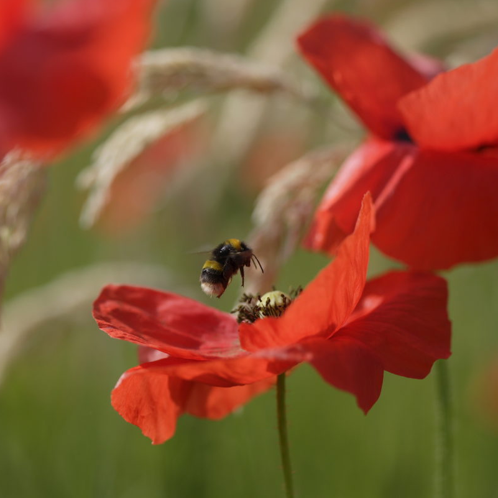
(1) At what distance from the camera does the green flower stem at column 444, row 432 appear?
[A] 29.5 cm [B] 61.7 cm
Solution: [A]
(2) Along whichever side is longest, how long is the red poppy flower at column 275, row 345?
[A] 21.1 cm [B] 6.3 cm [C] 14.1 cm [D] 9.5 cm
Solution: [B]
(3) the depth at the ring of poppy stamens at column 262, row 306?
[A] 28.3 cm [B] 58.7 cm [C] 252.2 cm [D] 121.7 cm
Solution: [A]
